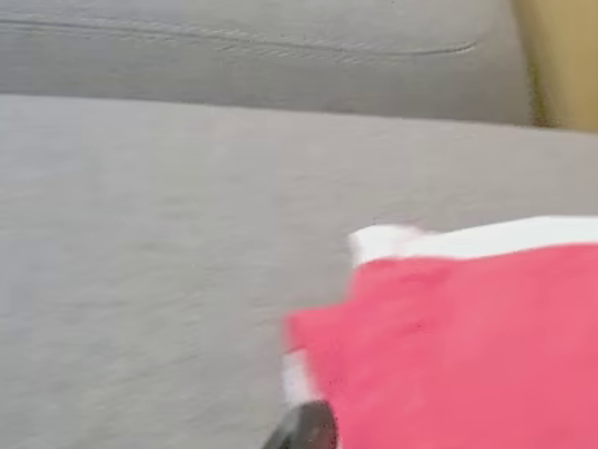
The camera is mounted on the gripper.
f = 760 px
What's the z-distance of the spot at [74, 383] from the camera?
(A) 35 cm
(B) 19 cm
(B)
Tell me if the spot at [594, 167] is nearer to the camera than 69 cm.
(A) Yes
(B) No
(A)
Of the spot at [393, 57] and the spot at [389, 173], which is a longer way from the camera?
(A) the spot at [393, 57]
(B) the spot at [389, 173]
(A)
